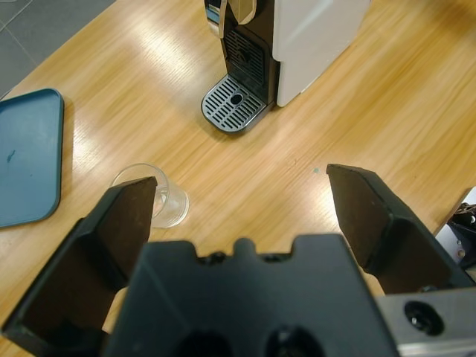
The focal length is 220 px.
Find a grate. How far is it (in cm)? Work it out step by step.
Pixel: (230, 107)
Opposite edges: (215, 125), (245, 89)
Size in the image = √((245 - 215)² + (125 - 89)²) = 47 px
Physical size ≈ 7.2 cm
Distance = focal length × physical size / size in the image = 220 × 7.2 / 47 = 33.7 cm
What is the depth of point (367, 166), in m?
0.318
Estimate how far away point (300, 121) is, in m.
0.343
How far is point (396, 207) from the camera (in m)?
0.075
